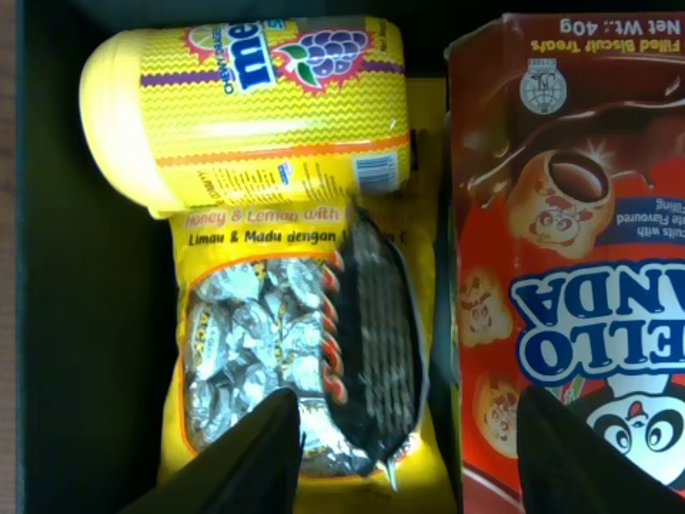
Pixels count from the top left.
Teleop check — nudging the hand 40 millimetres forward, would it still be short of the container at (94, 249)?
Yes
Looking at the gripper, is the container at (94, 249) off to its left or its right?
Left
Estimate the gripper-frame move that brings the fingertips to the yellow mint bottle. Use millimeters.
Left: 44 millimetres, up: 54 millimetres and forward: 58 millimetres
